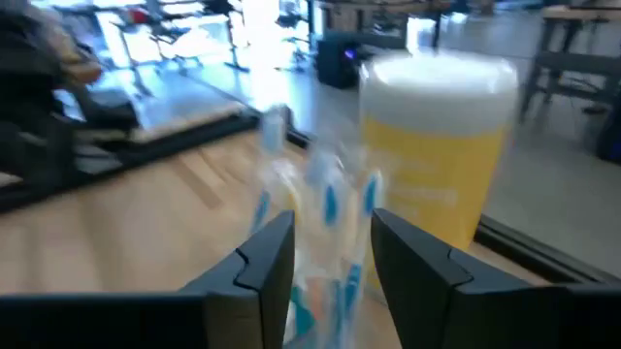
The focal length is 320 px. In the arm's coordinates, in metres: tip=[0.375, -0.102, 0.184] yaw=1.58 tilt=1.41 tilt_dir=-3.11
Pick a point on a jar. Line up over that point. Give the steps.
Jar: pixel (433, 145)
Going straight down, the gripper lands: below the picture
Gap right in the picture ≈ 0.066 m
Gap up in the picture ≈ 0.095 m
Picture right, in the arm's axes = (cos(yaw), sin(yaw)) = (cos(1.58), sin(1.58)) = (-0.009, 1.000)
Picture up, in the arm's axes = (-sin(yaw), cos(yaw)) = (-1.000, -0.009)
Move = gap right × picture right + gap up × picture up = 0.066 × (-0.009, 1.000) + 0.095 × (-1.000, -0.009) = (-0.096, 0.065) m
Target = tip + move = (0.375, -0.102) + (-0.096, 0.065) = (0.279, -0.037) m
Distance to move = √((-0.096)² + 0.065²) = 0.116 m
Lined up already (within 0.02 m)? 0.116 ≥ 0.02, so no
